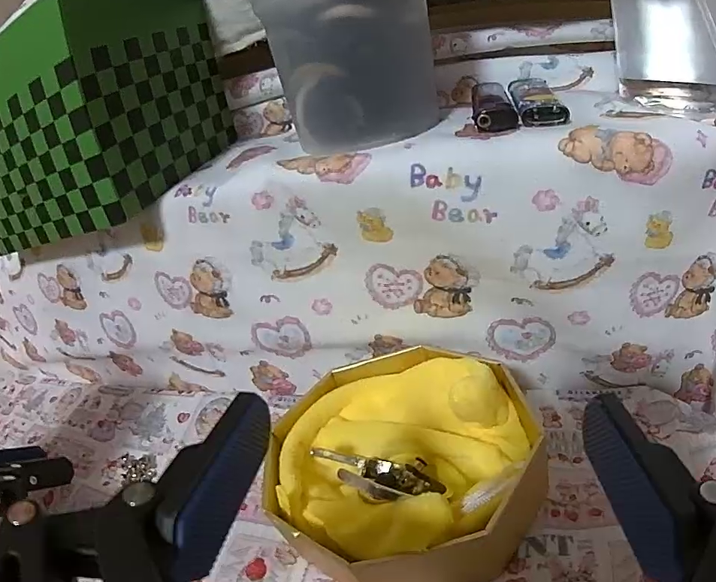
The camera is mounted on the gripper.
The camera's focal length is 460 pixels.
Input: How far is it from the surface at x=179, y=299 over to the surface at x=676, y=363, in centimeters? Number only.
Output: 29.0
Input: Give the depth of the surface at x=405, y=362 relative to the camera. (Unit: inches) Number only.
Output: 9.5
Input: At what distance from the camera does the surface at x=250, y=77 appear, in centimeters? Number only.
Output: 29.8
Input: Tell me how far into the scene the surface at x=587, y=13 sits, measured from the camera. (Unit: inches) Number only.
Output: 9.4
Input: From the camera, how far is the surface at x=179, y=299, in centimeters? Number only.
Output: 26.4
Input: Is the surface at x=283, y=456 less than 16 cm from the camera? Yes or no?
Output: No.
